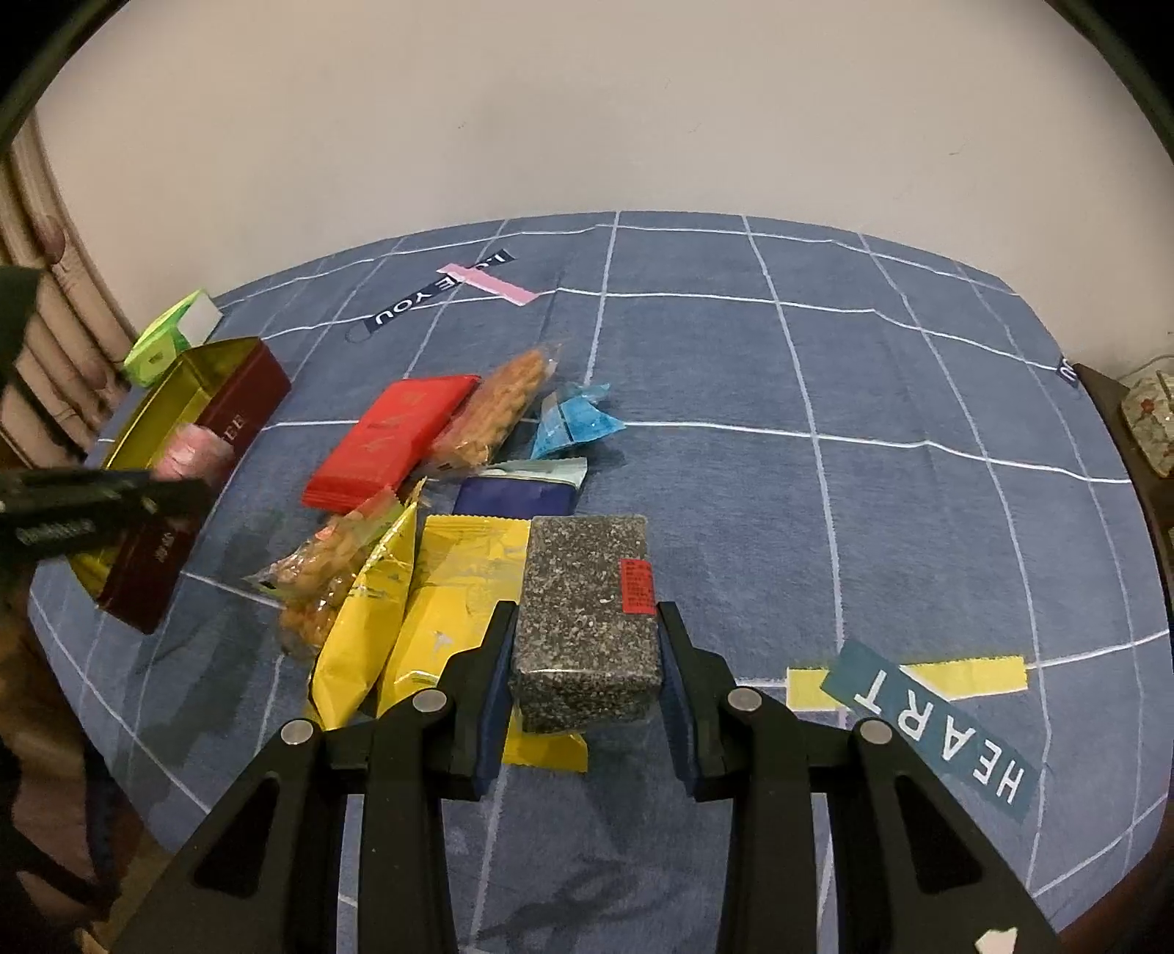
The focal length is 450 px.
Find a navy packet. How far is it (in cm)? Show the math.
Position in the image: (514, 495)
Endpoints: (459, 490), (581, 488)
Apparent size = √((581 - 459)² + (490 - 488)²) = 122 px
Real size ≈ 5.6 cm
Distance from the camera = focal length · real size / apparent size = 450 · 5.6 / 122 = 20.7 cm
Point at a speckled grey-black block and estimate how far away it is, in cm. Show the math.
Position in the image: (588, 602)
Endpoints: (517, 627), (655, 620)
Apparent size = √((655 - 517)² + (627 - 620)²) = 138 px
Real size ≈ 3.3 cm
Distance from the camera = focal length · real size / apparent size = 450 · 3.3 / 138 = 10.8 cm
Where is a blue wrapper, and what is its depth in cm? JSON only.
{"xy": [577, 422], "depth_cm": 20.2}
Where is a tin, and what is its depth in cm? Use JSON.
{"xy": [243, 389], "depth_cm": 25.4}
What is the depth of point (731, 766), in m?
0.063
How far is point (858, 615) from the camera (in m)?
0.161
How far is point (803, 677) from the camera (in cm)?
15.1
